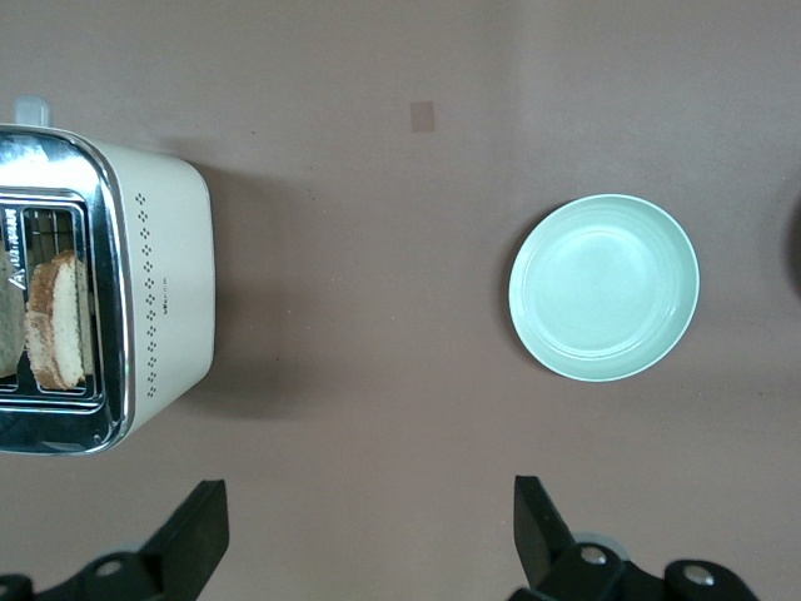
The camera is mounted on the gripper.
**For grasp planning purposes, which is wider in reality, the slice or the pale mint-green plate at (605,282)?**
pale mint-green plate

**The toaster is the destination. Which way should the pale mint-green plate at (605,282) be pushed: left or right?**
left

**Answer up or down. In the frame, which way is the slice from the toaster?**
down

**The pale mint-green plate at (605,282) is staying where it is; to get the slice there, must it go farther from the camera or closer to it?**
farther

**in the image, relative to the slice, is the pale mint-green plate at (605,282) left or right?**
right

